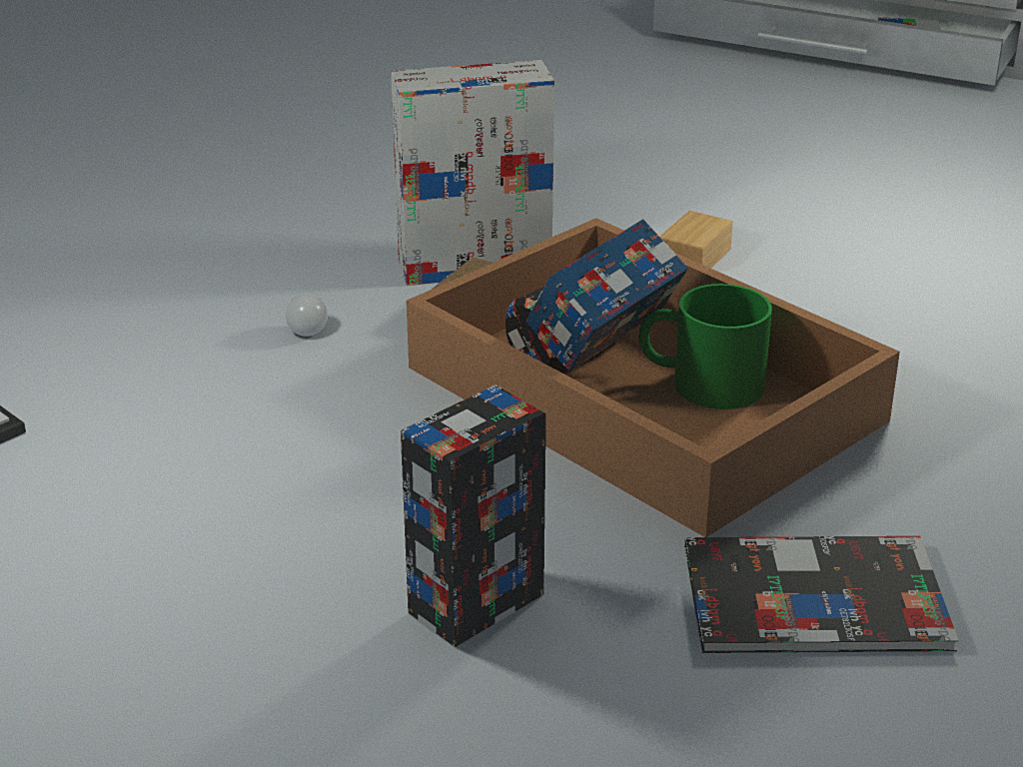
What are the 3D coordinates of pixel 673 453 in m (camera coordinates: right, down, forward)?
(0.134, 0.058, 1.375)

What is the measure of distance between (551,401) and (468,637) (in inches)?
10.87

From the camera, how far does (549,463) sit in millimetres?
1477

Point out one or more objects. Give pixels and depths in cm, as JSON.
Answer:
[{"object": "book", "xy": [816, 595], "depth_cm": 130.2}, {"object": "box", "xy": [605, 294], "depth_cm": 149.2}]

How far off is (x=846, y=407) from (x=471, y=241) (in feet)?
1.552

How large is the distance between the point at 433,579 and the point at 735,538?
0.269 meters

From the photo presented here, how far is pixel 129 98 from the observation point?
221.4cm

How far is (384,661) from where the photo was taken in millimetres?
1252

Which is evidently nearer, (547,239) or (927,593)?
(927,593)

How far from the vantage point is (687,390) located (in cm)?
155.7

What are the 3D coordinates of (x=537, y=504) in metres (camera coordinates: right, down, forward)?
(0.020, 0.093, 1.267)

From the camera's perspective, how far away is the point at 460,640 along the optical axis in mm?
1265

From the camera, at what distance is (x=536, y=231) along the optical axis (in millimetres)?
1760

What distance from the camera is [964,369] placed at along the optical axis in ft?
5.304

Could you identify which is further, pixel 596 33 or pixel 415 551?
pixel 596 33

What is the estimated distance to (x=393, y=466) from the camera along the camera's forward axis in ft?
4.834

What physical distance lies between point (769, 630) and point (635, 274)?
0.388 m

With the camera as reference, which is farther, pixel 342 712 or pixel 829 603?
pixel 829 603
